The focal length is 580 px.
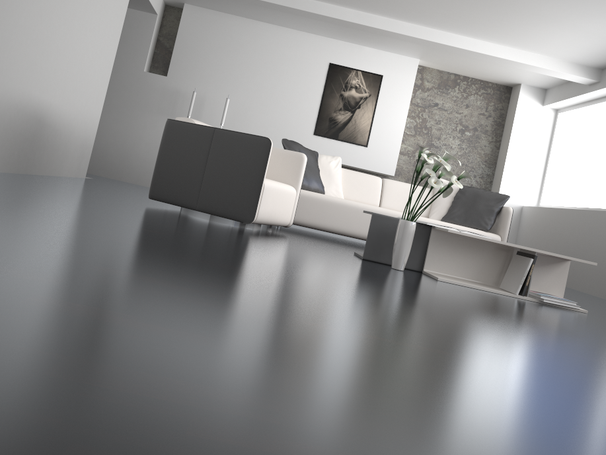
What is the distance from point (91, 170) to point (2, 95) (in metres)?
3.75

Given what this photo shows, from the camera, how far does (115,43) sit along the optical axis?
19.7 feet

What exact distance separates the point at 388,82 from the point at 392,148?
89 centimetres

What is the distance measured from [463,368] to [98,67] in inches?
207

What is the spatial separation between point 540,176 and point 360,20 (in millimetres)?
3445

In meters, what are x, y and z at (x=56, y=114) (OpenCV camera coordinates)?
(-2.13, -0.97, 4.90)

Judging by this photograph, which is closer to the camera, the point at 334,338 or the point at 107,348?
the point at 107,348

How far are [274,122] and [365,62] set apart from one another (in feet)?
4.87

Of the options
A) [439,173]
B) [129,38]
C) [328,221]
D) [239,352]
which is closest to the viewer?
[239,352]

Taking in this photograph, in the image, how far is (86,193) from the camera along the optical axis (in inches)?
159

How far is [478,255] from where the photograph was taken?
3.89 m

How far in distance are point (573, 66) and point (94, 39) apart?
5.22 m

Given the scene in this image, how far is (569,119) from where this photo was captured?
26.1ft

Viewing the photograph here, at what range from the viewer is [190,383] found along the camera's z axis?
87 centimetres

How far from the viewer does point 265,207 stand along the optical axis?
13.5 feet

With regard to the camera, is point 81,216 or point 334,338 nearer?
point 334,338

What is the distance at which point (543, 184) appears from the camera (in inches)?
313

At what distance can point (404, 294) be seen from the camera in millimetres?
2514

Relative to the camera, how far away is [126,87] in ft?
24.6

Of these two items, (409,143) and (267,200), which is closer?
(267,200)

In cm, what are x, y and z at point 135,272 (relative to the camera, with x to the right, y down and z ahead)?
(-46, 12, 160)

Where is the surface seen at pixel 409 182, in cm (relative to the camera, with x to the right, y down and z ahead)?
(148, -63, 813)

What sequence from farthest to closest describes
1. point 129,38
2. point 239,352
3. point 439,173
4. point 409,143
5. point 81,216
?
point 409,143 → point 129,38 → point 439,173 → point 81,216 → point 239,352
